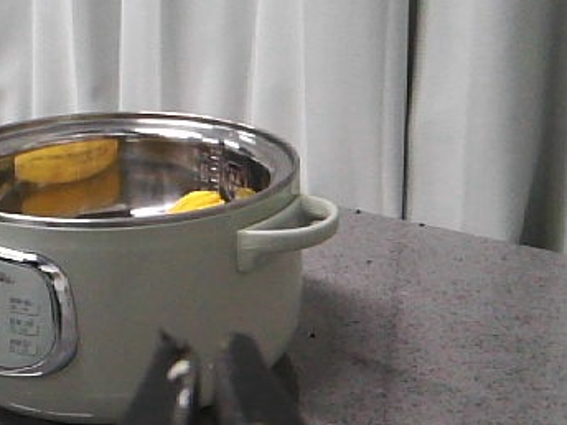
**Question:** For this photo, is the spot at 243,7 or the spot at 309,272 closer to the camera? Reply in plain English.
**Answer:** The spot at 309,272 is the nearer one.

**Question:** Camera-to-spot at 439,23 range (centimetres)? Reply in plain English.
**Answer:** 73.5 centimetres.

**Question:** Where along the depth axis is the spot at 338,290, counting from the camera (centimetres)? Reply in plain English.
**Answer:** Depth: 64.6 centimetres.

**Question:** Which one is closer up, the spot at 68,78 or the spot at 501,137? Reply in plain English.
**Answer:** The spot at 501,137 is closest.

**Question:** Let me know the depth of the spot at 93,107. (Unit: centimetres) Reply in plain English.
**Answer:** Somewhere near 99.2 centimetres.

